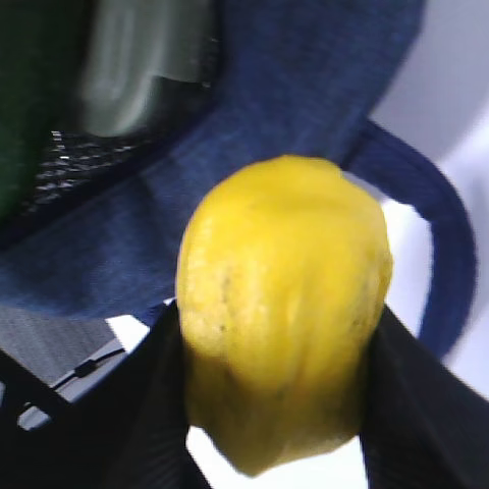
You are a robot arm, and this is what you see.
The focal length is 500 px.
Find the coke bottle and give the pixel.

I can't spot any coke bottle.

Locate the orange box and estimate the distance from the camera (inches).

I can't answer that: there isn't an orange box in the photo.

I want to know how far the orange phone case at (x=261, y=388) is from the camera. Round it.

The camera can't see the orange phone case from here.

